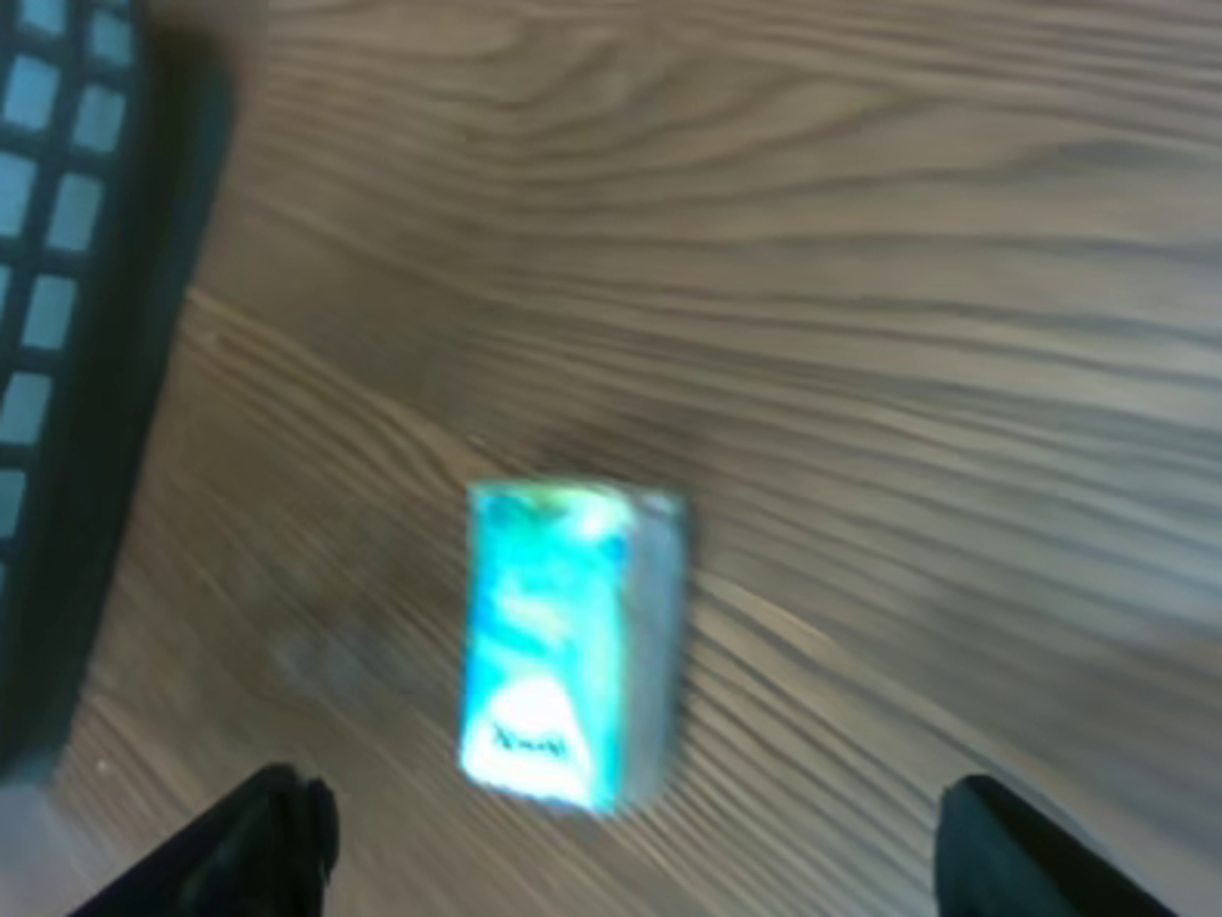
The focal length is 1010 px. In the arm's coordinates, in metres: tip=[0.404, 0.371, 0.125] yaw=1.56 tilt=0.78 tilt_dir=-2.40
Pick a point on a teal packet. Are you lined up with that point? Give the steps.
Teal packet: at (578, 541)
Spot straight below the gripper: (1011, 693)
Error right in the picture ≈ -0.088 m
Error up in the picture ≈ 0.030 m
Picture right, in the arm's axes = (cos(yaw), sin(yaw)) = (cos(1.56), sin(1.56)) = (0.011, 1.000)
Picture up, in the arm's axes = (-sin(yaw), cos(yaw)) = (-1.000, 0.011)
Move = error right * picture right + error up * picture up = -0.088 * (0.011, 1.000) + 0.030 * (-1.000, 0.011) = (-0.031, -0.088) m
Goal = tip + move = (0.404, 0.371) + (-0.031, -0.088) = (0.373, 0.283) m
Distance to move = sqrt((-0.031)^2 + (-0.088)^2) = 0.093 m
Lined up (within 0.02 m)? 0.093 >= 0.02, so no
